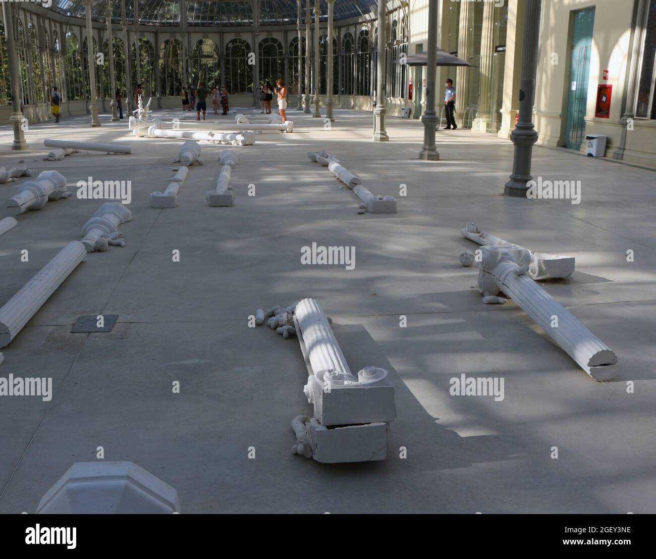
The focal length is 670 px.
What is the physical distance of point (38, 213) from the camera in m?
10.3

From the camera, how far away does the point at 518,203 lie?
10797 mm

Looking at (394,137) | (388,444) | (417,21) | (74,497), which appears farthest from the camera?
(417,21)

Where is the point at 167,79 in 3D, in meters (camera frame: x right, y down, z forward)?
(-11.55, -14.41, 48.53)

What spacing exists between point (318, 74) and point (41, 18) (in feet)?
46.1

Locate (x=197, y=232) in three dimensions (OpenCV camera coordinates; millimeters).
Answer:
(-1712, -620, 8797)

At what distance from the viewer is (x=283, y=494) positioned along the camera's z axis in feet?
10.5

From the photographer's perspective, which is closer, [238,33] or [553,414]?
[553,414]

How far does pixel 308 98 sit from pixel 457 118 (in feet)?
44.1

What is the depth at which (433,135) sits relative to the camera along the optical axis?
53.5 feet

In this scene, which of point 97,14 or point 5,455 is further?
point 97,14

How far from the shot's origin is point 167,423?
3869 millimetres

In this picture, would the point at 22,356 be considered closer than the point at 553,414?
No

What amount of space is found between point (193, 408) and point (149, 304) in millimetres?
2111

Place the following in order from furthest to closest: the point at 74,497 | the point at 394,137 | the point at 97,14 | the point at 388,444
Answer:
the point at 97,14 > the point at 394,137 > the point at 388,444 > the point at 74,497

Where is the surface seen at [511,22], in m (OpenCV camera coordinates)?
(5.96, -8.31, 21.81)

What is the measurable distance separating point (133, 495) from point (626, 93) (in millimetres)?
16155

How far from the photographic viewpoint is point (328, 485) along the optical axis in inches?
129

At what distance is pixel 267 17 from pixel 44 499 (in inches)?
2017

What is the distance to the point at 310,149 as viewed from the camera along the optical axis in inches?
749

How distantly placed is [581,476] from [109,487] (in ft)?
7.35

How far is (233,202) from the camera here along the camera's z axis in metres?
10.7

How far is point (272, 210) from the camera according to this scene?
1029cm
